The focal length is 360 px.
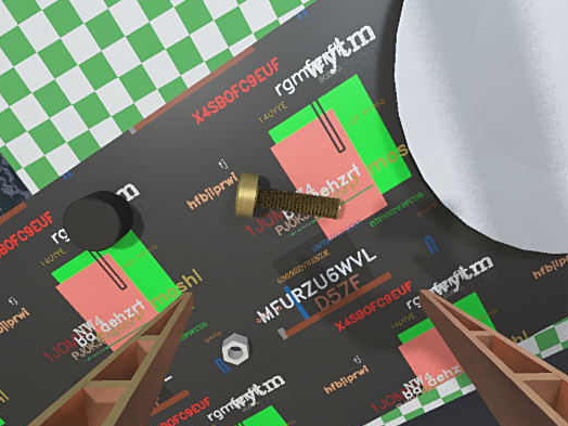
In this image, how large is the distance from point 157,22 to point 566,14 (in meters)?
0.266

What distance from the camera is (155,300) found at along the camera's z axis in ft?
0.919

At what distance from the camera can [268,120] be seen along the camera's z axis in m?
0.246

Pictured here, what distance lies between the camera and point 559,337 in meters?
0.302

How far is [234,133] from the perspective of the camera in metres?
0.247

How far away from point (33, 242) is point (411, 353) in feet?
1.016

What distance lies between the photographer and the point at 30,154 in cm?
24.8

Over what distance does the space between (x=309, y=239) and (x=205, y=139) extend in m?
0.105

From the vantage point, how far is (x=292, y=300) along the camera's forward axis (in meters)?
0.284

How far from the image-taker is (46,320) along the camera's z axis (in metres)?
0.282

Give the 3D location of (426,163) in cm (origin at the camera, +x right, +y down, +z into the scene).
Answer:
(9.5, -3.3, 23.5)

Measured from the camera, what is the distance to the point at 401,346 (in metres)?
0.298

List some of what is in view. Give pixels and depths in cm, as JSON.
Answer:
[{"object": "cylinder", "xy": [98, 220], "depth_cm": 23.7}, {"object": "bolt", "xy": [281, 201], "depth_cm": 24.1}, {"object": "nut", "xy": [235, 355], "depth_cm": 29.0}, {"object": "plate", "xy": [545, 75], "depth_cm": 23.9}]

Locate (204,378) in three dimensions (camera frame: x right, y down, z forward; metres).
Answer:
(-0.066, 0.138, 0.301)

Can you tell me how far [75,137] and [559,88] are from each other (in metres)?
0.335
